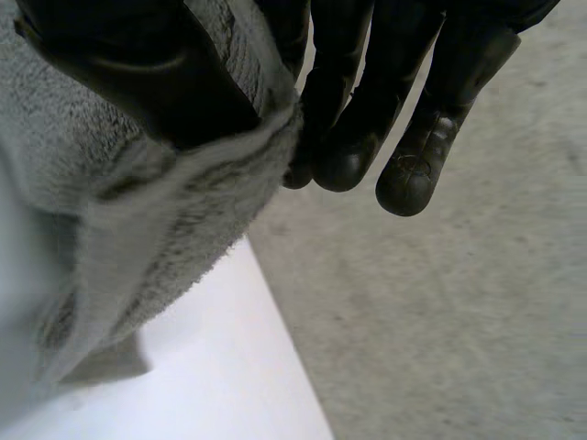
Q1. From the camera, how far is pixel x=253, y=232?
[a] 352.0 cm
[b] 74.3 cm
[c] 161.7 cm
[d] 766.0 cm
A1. b

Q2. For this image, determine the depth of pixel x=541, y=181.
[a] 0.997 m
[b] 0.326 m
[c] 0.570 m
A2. c

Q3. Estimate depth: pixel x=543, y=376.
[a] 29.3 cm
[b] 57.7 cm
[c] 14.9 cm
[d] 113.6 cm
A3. b

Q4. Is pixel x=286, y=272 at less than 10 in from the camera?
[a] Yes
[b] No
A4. b

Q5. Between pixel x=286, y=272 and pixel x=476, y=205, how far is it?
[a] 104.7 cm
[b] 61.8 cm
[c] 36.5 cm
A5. c

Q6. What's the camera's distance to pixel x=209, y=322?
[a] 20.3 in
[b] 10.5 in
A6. a

